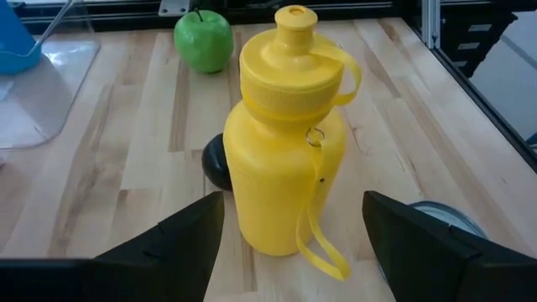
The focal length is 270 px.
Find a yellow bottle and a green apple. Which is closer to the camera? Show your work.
Yellow bottle: at (284, 131), depth ≈ 13.0 cm
Green apple: at (202, 32), depth ≈ 34.8 cm
Compare the depths: 13.0 < 34.8
Answer: yellow bottle
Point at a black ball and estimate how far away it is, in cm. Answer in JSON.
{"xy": [213, 158], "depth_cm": 25.1}
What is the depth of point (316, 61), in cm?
11.3
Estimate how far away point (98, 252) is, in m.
0.238
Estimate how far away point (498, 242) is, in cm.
25.0
